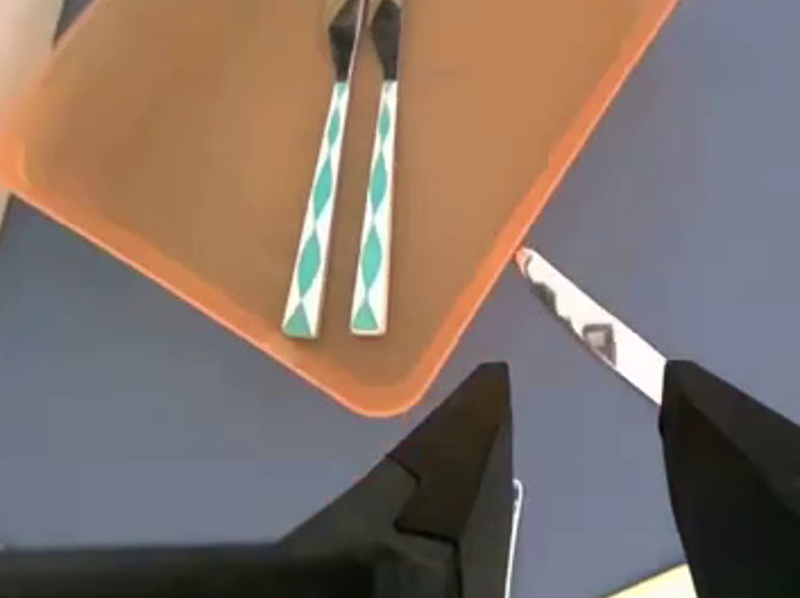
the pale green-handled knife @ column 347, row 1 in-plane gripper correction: left: 8.8 cm, up: 5.9 cm
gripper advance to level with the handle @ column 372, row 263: 21.7 cm
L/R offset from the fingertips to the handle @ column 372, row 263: left: 7.2 cm
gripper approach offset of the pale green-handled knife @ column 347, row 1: 28.2 cm
